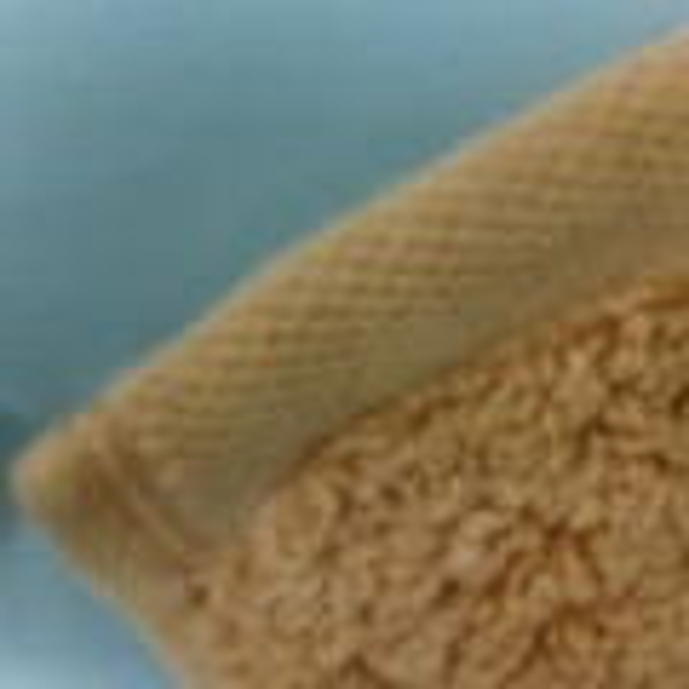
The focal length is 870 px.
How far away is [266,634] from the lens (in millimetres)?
62

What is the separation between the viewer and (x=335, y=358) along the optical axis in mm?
54

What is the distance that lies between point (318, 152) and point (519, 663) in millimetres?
39

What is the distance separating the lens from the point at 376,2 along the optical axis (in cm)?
5.6

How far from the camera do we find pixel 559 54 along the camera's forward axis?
5.5cm

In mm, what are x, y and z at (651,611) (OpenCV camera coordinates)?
(20, 17, 63)

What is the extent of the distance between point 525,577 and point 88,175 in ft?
0.134

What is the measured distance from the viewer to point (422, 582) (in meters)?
0.061

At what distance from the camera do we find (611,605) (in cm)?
6.3

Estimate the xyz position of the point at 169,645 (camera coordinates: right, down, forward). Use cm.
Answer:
(-1.4, 2.0, 6.2)

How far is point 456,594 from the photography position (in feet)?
0.201

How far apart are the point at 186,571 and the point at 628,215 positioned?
1.44 inches

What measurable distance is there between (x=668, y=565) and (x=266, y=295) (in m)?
0.034

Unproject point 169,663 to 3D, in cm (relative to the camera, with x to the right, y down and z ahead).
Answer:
(-1.5, 2.1, 6.4)

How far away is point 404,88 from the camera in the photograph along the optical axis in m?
0.056

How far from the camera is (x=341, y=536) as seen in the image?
0.196ft
